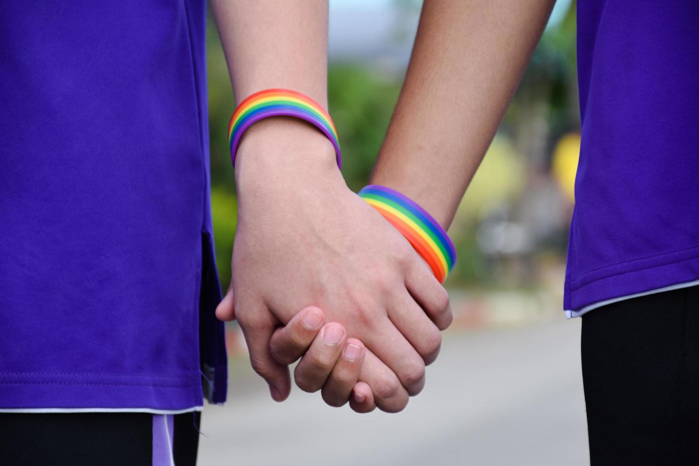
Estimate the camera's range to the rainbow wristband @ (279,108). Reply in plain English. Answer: Close to 30.7 inches.
